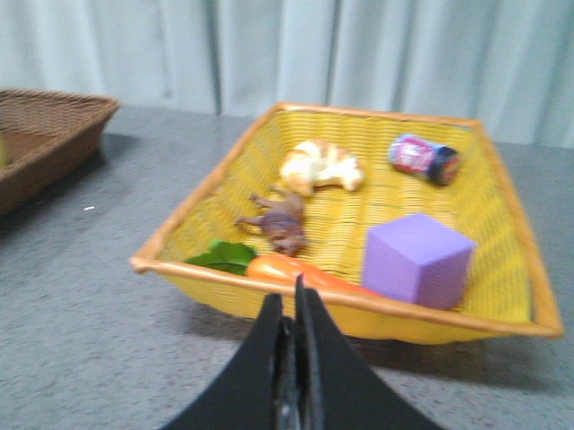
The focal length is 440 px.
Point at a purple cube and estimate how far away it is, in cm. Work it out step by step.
Pixel: (415, 258)
Opposite edges: (365, 247), (468, 270)
Apparent size = √((468 - 365)² + (270 - 247)²) = 106 px
Physical size ≈ 8.0 cm
Distance from the camera = focal length · physical size / apparent size = 440 · 8.0 / 106 = 33.2 cm
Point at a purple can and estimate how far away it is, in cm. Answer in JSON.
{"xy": [424, 157], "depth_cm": 54.2}
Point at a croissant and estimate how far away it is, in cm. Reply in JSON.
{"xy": [320, 166], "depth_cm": 52.9}
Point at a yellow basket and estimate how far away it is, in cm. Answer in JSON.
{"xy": [224, 296], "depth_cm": 31.9}
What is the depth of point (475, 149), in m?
0.54
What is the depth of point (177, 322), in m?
0.37
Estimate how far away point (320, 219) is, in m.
0.49
